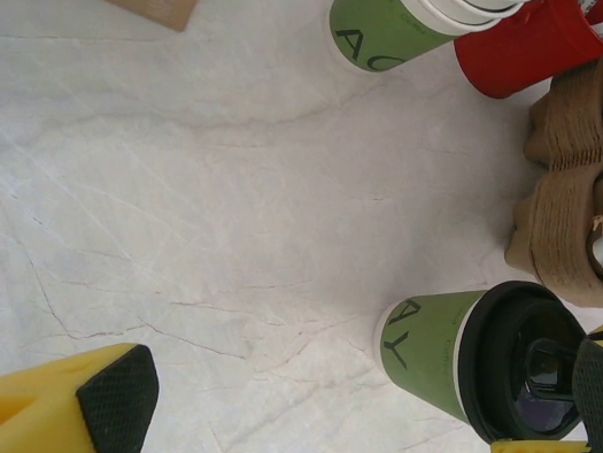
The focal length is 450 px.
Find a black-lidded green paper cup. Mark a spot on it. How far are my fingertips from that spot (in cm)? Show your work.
Where the fingertips would meet: pixel (364, 366), depth ~ 9.3 cm
Black-lidded green paper cup: pixel (486, 355), depth ~ 22.1 cm
Ahead = object depth - fingertip depth = 22.1 - 9.3 = 12.8 cm
Right of the fingertips ~ 6.1 cm
Down from the fingertips ~ 4.4 cm
Total distance = sqrt(ahead**2 + right**2 + down**2) = sqrt(12.8**2 + 6.1**2 + 4.4**2) = 14.8 cm
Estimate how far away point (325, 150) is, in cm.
31.9
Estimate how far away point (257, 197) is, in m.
0.288
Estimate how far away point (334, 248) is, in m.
0.312
